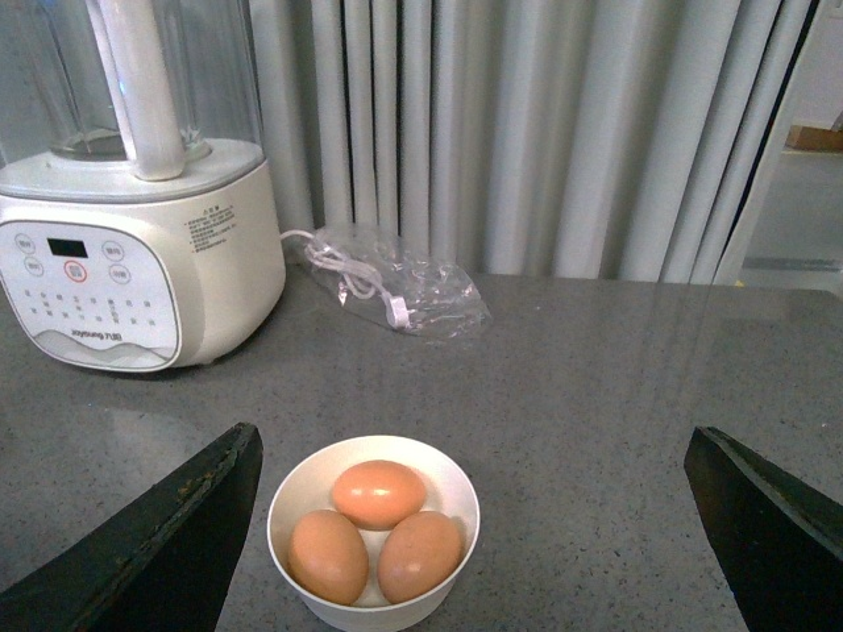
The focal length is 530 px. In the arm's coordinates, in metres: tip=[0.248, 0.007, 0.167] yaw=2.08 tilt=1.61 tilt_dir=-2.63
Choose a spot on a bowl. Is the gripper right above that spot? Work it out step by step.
Bowl: pixel (283, 497)
Where the gripper would land: below the image
Gap right in the image ≈ -0.092 m
Gap up in the image ≈ 0.142 m
Image right, in the arm's axes = (cos(yaw), sin(yaw)) = (cos(2.08), sin(2.08)) = (-0.487, 0.873)
Image up, in the arm's axes = (-sin(yaw), cos(yaw)) = (-0.873, -0.487)
Move = gap right × image right + gap up × image up = -0.092 × (-0.487, 0.873) + 0.142 × (-0.873, -0.487) = (-0.079, -0.149) m
Goal = tip + move = (0.248, 0.007) + (-0.079, -0.149) = (0.169, -0.142) m
Distance to move = √((-0.079)² + (-0.149)²) = 0.169 m
Lined up (within 0.02 m)? 0.169 ≥ 0.02, so no
